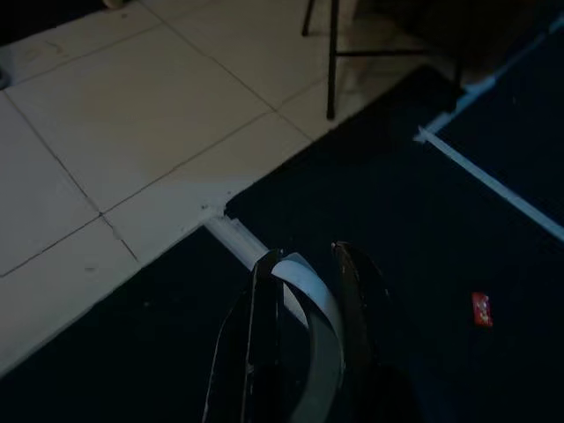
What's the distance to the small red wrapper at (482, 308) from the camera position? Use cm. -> It's roughly 74.8 cm from the lens.
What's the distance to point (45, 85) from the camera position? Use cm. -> It's roughly 102.0 cm from the lens.
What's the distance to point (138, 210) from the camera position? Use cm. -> It's roughly 83.8 cm from the lens.
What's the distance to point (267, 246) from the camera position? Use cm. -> It's roughly 78.9 cm from the lens.
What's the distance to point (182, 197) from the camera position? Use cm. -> It's roughly 85.7 cm from the lens.
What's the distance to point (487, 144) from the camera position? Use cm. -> It's roughly 100.2 cm from the lens.
